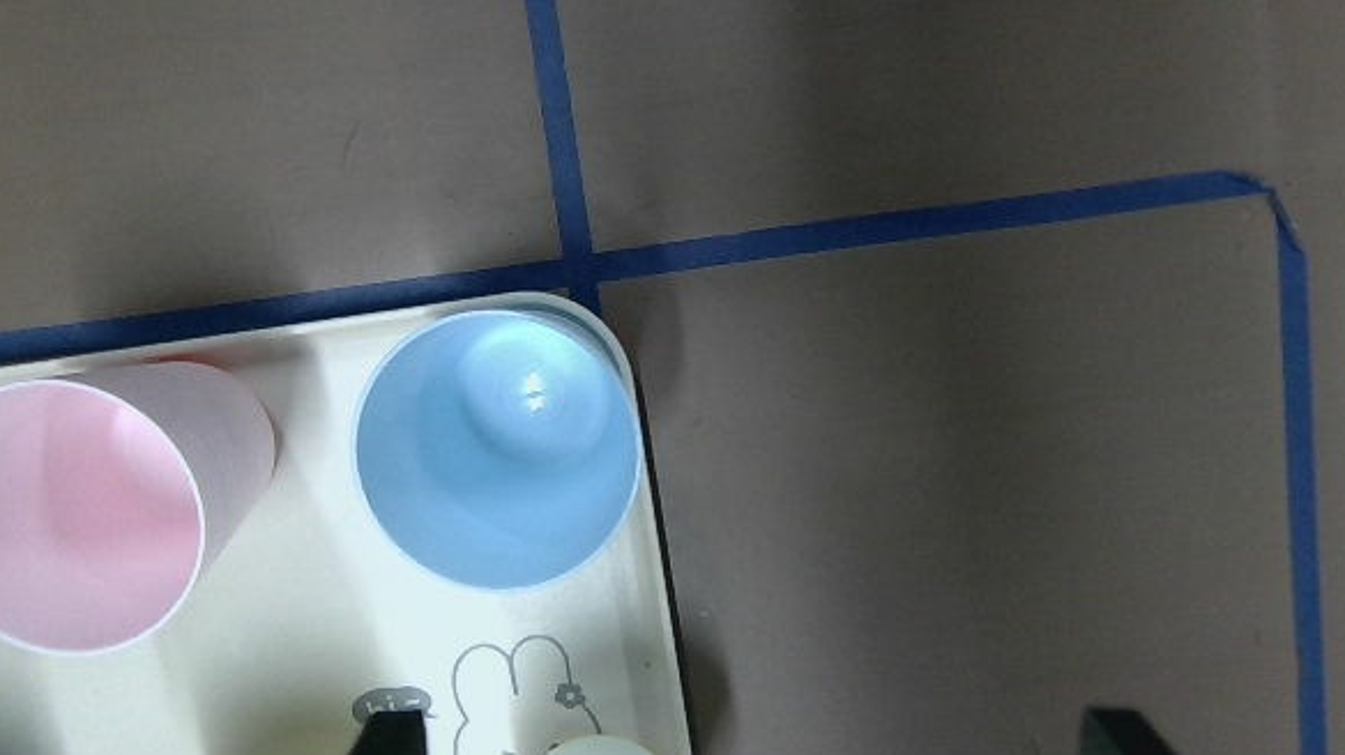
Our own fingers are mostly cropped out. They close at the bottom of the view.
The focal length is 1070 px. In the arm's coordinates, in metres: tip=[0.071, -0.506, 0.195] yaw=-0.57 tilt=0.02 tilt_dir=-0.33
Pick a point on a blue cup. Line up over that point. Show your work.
Blue cup: at (498, 417)
Spot straight below the gripper: (711, 447)
Offset right in the picture ~ -0.072 m
Offset up in the picture ~ 0.013 m
Picture right, in the arm's axes = (cos(yaw), sin(yaw)) = (cos(-0.57), sin(-0.57)) = (0.842, -0.540)
Picture up, in the arm's axes = (-sin(yaw), cos(yaw)) = (0.540, 0.842)
Move = offset right * picture right + offset up * picture up = -0.072 * (0.842, -0.540) + 0.013 * (0.540, 0.842) = (-0.054, 0.050) m
Target = tip + move = (0.071, -0.506) + (-0.054, 0.050) = (0.017, -0.456) m
Length of the move = sqrt((-0.054)**2 + 0.050**2) = 0.074 m
Lined up before the move (within 0.02 m)? 0.074 >= 0.02, so no
